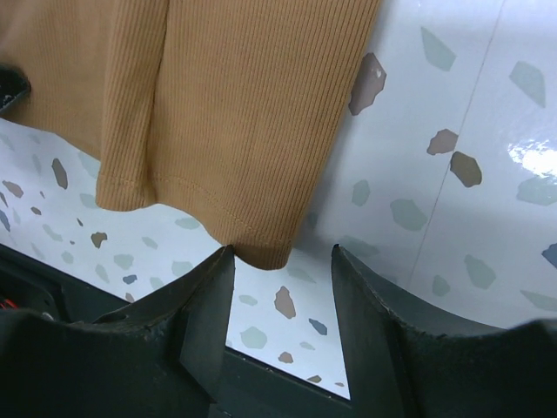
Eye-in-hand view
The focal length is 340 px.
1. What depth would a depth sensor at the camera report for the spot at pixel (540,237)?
About 5 inches.
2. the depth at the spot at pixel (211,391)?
About 4 inches.
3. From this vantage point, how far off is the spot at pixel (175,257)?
About 8 inches.
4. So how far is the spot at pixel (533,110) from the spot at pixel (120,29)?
About 6 inches.
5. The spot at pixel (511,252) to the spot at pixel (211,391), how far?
About 5 inches.
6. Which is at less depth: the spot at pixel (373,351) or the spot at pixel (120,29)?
The spot at pixel (373,351).
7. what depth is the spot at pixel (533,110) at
About 4 inches.
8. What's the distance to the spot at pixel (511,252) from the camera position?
About 5 inches.
